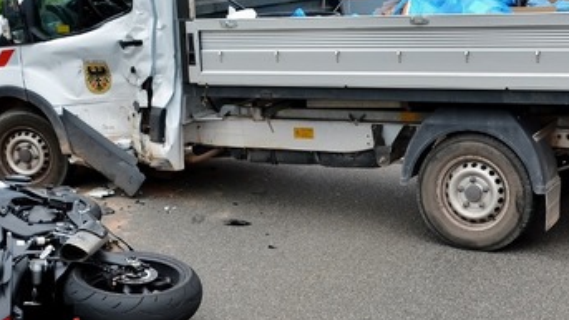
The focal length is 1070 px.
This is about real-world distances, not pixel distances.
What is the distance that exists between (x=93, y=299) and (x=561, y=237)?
340cm

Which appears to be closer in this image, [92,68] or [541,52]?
[541,52]

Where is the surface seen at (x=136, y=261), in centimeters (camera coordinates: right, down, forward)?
(-79, 54, 572)

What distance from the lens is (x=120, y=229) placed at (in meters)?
7.55

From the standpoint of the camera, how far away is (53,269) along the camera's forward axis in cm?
521

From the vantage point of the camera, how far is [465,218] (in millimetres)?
6938

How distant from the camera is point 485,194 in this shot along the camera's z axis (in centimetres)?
688

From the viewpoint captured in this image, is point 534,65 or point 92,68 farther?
point 92,68

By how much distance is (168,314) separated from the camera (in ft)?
17.4

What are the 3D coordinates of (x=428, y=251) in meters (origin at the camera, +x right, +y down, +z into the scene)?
(0.93, 0.59, 6.94)

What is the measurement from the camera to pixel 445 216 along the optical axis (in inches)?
275

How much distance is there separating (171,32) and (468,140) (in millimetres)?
2401

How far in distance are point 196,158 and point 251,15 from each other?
4.46 ft

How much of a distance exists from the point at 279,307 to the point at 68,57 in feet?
11.2

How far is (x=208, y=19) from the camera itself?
300 inches

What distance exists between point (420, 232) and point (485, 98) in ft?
3.89

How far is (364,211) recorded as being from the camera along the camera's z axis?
26.4 ft

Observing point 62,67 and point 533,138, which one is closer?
point 533,138

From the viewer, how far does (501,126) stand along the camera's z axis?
6.74m

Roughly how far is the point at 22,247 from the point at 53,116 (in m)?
3.07

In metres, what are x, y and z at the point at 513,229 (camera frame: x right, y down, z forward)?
(1.44, 0.44, 6.77)
